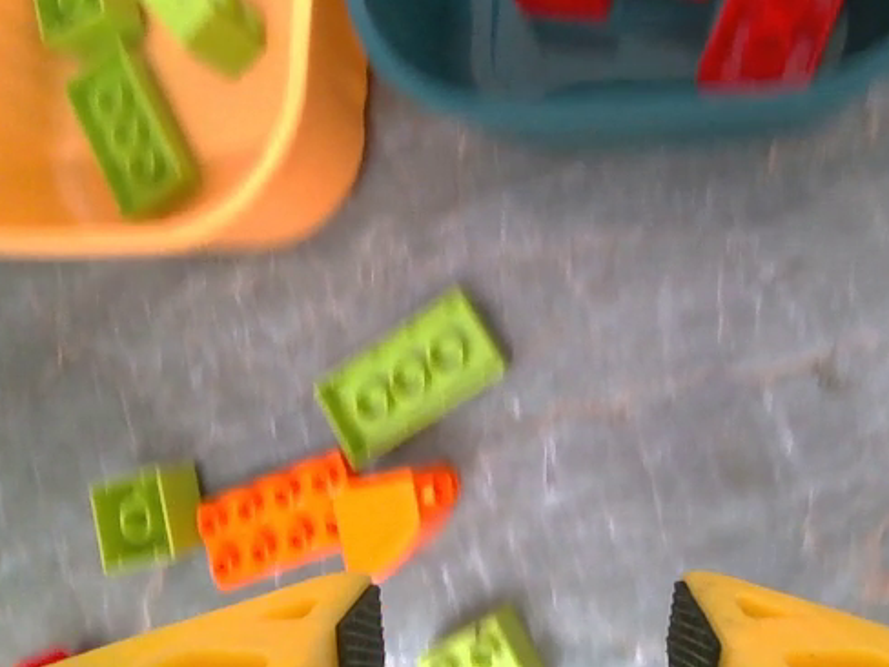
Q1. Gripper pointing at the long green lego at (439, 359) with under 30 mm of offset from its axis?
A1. Nope

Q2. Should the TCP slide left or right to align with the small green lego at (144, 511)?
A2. left

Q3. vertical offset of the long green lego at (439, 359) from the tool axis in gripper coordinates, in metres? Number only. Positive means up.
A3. -0.042

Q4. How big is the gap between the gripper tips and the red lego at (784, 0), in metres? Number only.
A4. 0.193

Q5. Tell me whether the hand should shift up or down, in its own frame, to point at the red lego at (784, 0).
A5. up

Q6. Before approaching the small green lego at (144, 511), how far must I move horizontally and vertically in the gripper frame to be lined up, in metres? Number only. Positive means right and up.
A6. (-0.139, -0.098)

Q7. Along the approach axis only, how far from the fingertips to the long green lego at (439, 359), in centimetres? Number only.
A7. 14.8

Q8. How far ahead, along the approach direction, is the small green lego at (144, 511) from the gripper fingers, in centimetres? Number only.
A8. 13.6

